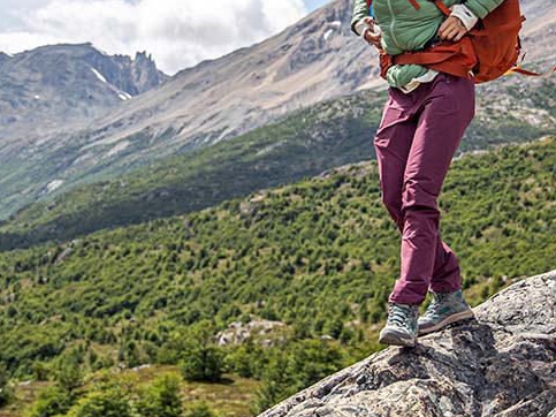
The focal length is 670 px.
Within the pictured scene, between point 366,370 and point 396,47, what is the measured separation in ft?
10.6

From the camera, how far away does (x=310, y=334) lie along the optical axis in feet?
250

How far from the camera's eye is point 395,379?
6350 millimetres

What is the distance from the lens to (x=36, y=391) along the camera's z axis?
50.6 metres

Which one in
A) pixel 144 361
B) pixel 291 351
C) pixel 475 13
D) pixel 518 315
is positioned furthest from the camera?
pixel 144 361

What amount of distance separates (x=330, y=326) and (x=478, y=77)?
76605 millimetres

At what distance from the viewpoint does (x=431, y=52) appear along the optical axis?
653 centimetres

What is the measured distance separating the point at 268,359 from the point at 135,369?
18.0 metres

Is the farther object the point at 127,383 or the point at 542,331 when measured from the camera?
the point at 127,383

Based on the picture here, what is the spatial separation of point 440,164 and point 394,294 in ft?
4.42

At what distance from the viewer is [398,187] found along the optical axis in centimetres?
706

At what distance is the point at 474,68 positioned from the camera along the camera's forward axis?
6.64m

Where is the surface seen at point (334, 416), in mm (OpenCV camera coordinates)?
(481, 1759, 6044)

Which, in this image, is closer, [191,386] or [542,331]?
[542,331]

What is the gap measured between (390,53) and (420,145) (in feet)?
3.62

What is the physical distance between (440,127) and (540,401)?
2.60m

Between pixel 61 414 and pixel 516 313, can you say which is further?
pixel 61 414

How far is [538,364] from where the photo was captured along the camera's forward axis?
21.3ft

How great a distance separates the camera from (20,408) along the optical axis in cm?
4436

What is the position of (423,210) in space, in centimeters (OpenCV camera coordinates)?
(141, -1, 659)

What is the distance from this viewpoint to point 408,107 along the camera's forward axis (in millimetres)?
6896

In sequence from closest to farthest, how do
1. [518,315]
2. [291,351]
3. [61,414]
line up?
[518,315]
[61,414]
[291,351]

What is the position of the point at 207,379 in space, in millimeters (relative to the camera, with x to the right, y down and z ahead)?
(-5150, 12111, 50082)
